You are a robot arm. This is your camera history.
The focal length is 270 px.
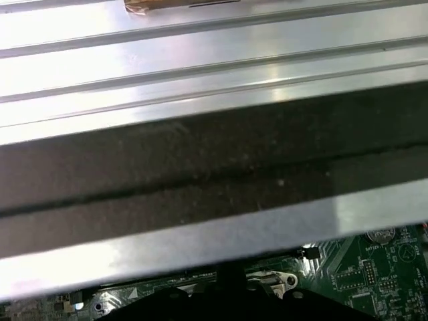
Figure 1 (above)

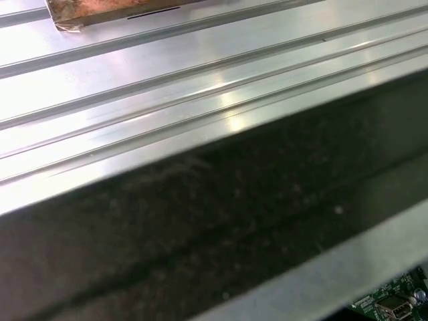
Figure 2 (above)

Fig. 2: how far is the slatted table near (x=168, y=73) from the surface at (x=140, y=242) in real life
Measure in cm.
12.8

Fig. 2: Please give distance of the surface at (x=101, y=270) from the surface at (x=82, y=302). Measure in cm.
1.9

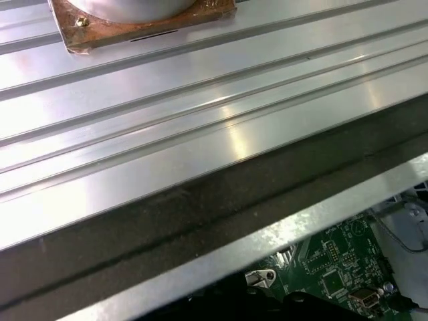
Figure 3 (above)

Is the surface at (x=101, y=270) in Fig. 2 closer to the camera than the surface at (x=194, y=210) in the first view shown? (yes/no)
no

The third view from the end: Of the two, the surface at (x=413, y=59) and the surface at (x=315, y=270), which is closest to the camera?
surface at (x=315, y=270)

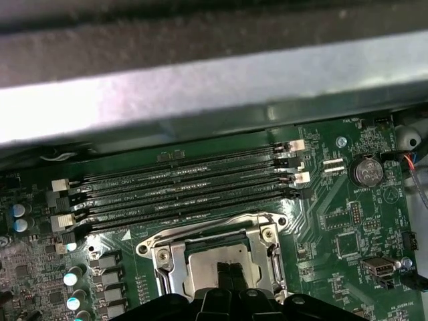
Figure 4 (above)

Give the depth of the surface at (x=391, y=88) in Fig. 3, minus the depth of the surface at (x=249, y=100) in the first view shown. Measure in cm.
-14.8

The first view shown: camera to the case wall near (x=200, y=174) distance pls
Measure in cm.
3.3

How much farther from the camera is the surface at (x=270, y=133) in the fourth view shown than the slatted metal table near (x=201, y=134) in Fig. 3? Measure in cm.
12.0

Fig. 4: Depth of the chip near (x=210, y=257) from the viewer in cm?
16.8

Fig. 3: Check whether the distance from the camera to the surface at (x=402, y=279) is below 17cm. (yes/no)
no

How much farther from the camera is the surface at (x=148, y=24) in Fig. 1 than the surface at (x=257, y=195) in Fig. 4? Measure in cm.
4.0

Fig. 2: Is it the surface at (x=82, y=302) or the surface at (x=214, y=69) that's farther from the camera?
surface at (x=214, y=69)

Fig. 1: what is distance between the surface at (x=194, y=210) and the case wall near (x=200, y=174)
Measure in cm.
0.5

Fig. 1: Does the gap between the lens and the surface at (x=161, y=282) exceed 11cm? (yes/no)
yes

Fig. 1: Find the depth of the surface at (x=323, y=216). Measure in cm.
3.4

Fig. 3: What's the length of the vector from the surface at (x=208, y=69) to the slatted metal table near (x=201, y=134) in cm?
1.6

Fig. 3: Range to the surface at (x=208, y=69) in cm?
6.2

